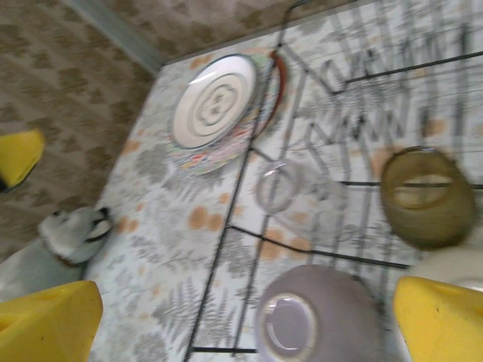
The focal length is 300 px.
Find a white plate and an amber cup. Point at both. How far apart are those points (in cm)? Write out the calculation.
White plate: pixel (216, 98), depth ≈ 54.9 cm
Amber cup: pixel (426, 194), depth ≈ 19.6 cm
Difference in the image plane ≈ 23.7 cm
Depth difference = 54.9 - 19.6 = 35.3 cm
Distance = sqrt(difference in the image plane^2 + depth difference^2) = sqrt(23.7^2 + 35.3^2) = 42.5 cm
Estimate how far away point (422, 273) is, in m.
0.209
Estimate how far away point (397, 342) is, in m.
0.252
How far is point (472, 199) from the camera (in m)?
0.206
